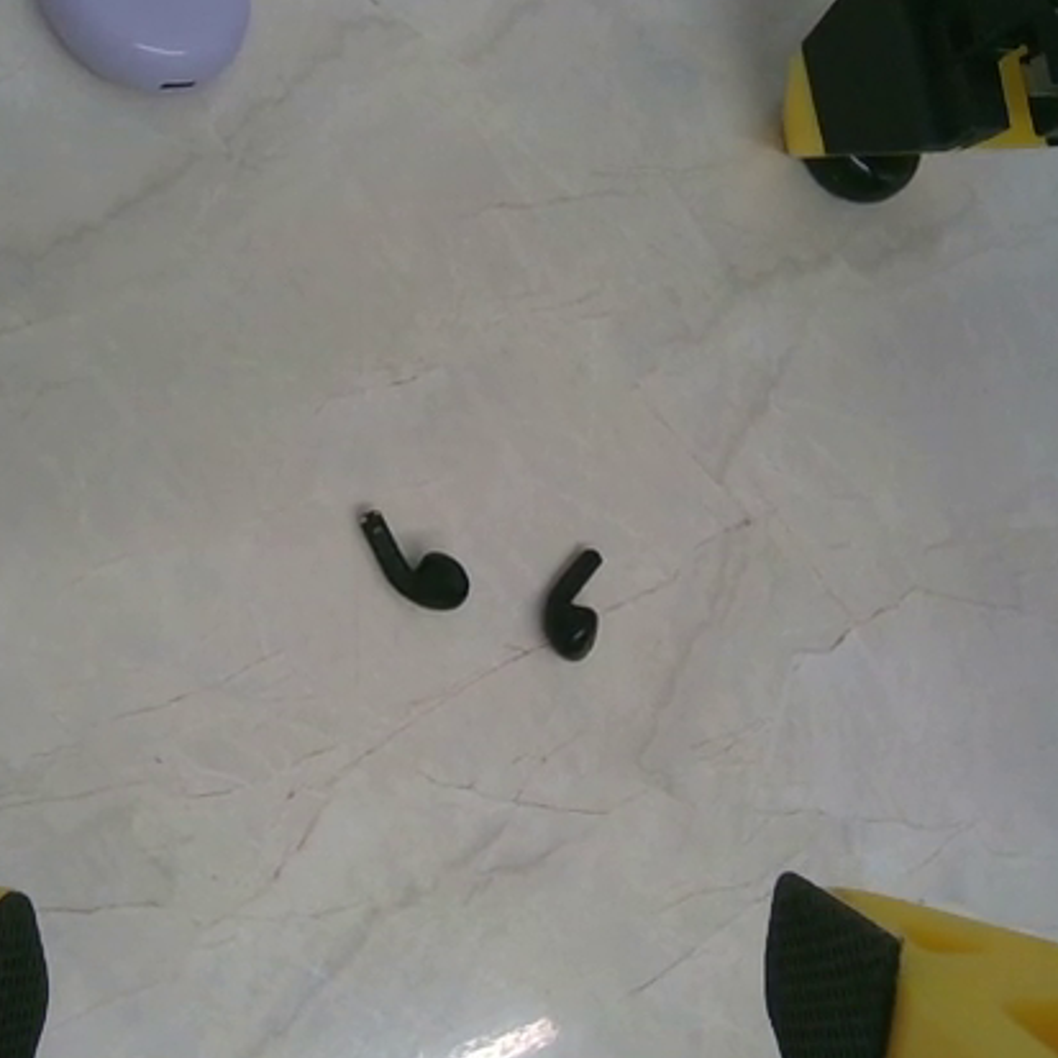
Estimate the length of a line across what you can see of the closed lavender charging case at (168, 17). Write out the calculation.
True size ≈ 4.8 cm
Opposite edges: (44, 17), (249, 17)
Apparent size = 249 - 44 = 205 px
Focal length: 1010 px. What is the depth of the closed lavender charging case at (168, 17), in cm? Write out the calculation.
Distance from the camera = focal length * true size / apparent size = 1010 * 4.8 / 205 = 23.6 cm
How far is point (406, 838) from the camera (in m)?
0.251
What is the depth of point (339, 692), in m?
0.248
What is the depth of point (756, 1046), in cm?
29.3
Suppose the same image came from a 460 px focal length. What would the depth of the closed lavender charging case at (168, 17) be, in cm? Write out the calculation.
Distance from the camera = focal length * true size / apparent size = 460 * 4.8 / 205 = 10.8 cm
